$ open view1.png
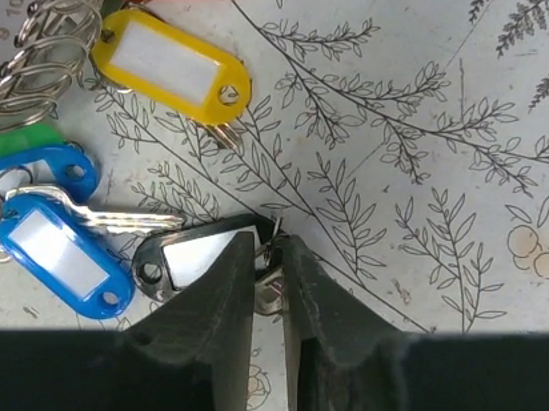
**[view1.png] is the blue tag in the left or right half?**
left

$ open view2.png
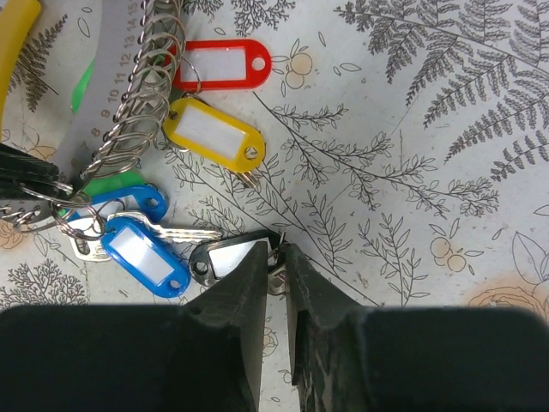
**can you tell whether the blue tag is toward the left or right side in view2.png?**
left

